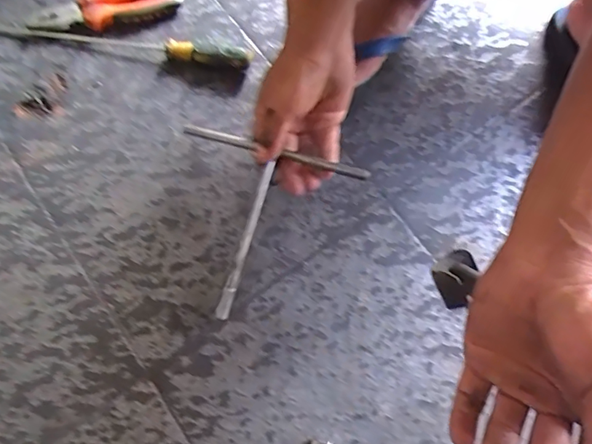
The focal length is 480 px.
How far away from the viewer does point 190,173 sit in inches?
19.90

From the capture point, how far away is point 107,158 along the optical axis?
496 mm

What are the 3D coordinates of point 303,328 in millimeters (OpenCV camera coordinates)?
(7, 104, 468)

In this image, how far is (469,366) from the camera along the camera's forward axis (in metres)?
0.31

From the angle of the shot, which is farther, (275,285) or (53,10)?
(53,10)

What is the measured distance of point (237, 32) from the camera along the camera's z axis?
0.56 metres

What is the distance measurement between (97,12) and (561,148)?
1.597ft

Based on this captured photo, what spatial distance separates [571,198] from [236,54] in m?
0.38

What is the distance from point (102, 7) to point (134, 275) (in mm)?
309

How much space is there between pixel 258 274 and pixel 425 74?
304 millimetres

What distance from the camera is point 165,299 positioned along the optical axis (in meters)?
0.46

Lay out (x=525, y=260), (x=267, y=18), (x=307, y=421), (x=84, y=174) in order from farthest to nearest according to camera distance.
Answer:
1. (x=267, y=18)
2. (x=84, y=174)
3. (x=307, y=421)
4. (x=525, y=260)

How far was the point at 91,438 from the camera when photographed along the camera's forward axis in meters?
0.42

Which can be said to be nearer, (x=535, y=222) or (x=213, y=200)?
(x=535, y=222)

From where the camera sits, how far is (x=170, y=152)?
1.652 ft

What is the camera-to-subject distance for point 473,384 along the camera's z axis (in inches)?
12.10

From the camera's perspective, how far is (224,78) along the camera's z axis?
1.749 ft

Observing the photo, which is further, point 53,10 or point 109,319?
point 53,10

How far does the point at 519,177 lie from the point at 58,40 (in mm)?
542

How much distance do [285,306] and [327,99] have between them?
204mm

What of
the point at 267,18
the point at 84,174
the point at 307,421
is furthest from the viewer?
the point at 267,18

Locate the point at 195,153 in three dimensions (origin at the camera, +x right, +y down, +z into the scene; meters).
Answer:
(-0.109, -0.074, 0.510)

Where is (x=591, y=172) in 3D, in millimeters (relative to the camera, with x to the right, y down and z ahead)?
(161, -27, 270)
